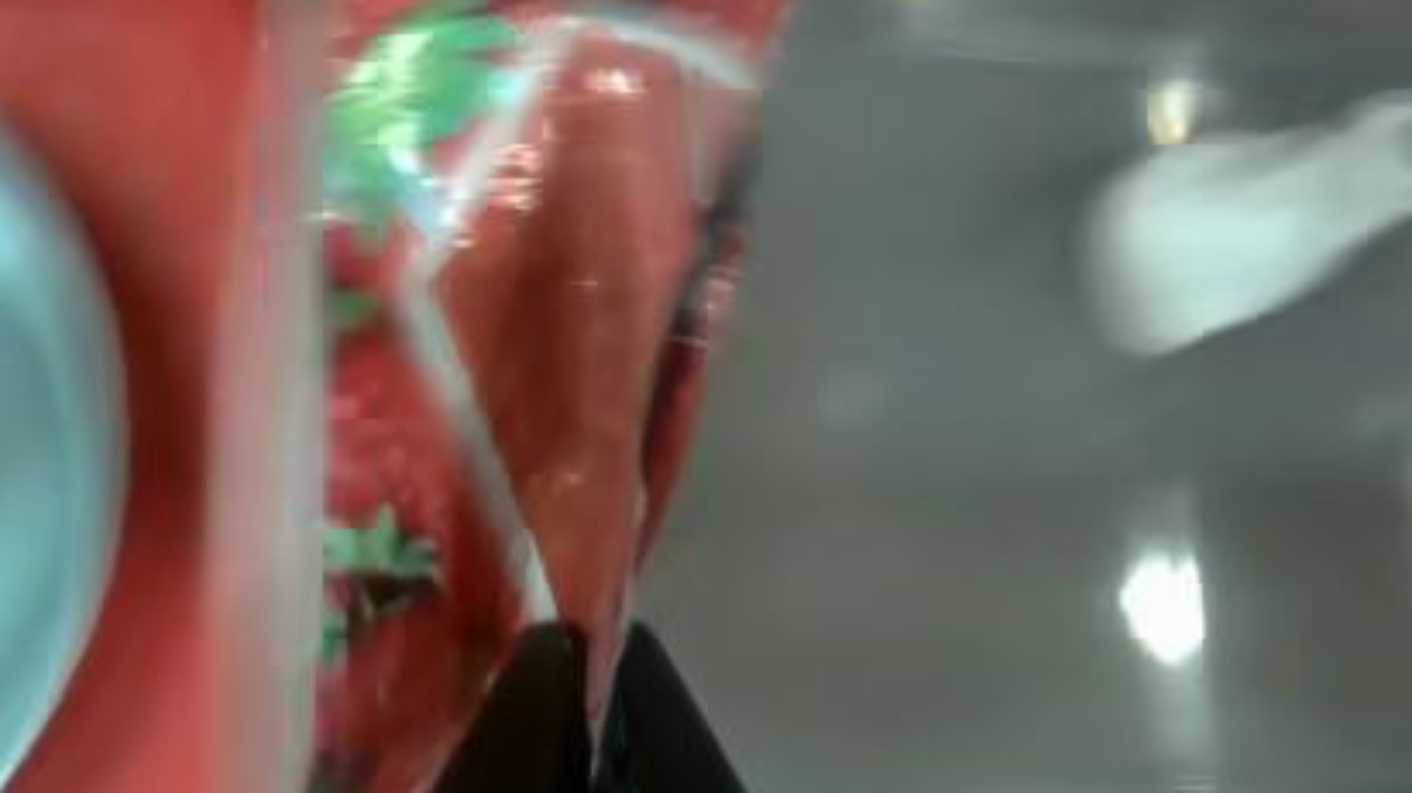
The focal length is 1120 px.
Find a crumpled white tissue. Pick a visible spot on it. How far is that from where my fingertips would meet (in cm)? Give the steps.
Where the fingertips would meet: at (585, 673), depth ≈ 9.5 cm
Crumpled white tissue: at (1269, 197), depth ≈ 21.7 cm
Forward = object depth - fingertip depth = 21.7 - 9.5 = 12.2 cm
Right of the fingertips ≈ 13.4 cm
Down from the fingertips ≈ -4.8 cm
Total distance = sqrt(forward^2 + right^2 + down^2) = sqrt(12.2^2 + 13.4^2 + (-4.8)^2) = 18.7 cm
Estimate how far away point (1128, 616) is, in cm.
23.9
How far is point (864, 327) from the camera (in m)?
0.246
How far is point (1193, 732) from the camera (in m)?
0.235
